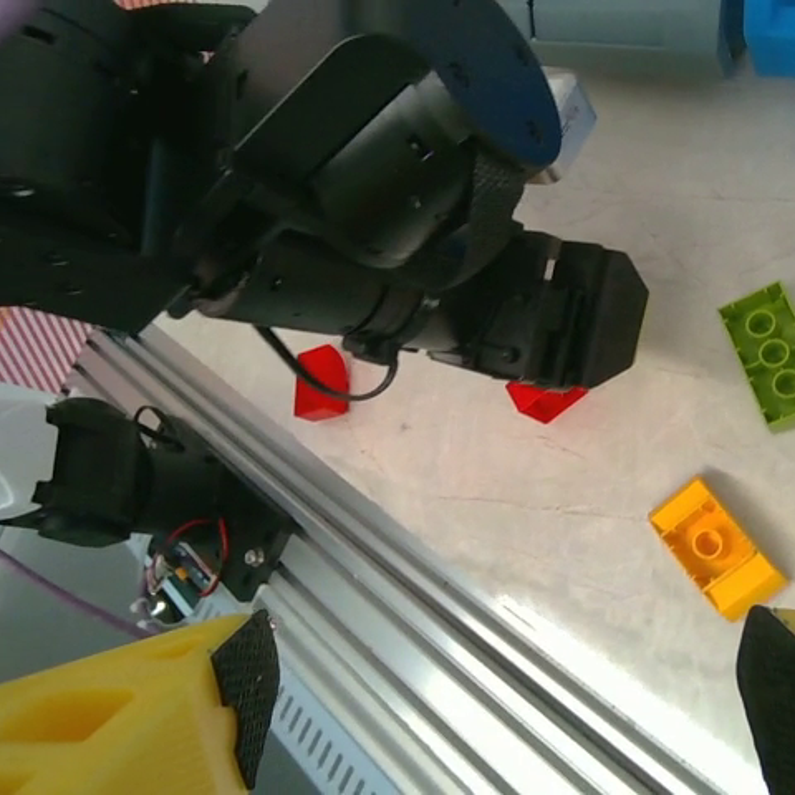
(1) The studs-up red lego near x=325, y=363 sits on which side of the fingers, left or right?
Solution: left
(2) What forward distance along the approach axis separates the fingertips from the studs-up red lego near x=325, y=363?
Solution: approx. 351 mm
